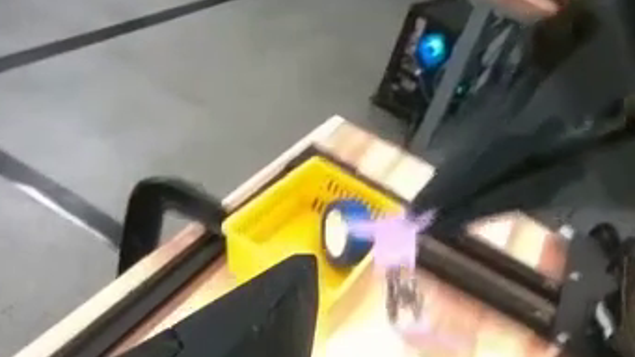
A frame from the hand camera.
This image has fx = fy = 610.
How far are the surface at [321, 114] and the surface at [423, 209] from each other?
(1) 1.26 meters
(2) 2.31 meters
2
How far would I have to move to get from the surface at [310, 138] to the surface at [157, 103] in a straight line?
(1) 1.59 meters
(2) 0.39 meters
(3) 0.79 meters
1
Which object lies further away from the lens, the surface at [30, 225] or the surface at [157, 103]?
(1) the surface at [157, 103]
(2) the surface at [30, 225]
1
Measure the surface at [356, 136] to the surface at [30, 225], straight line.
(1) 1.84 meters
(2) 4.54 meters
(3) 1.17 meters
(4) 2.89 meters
3
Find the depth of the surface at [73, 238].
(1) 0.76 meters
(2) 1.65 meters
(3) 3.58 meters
2
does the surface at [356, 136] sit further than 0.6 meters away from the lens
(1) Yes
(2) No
1
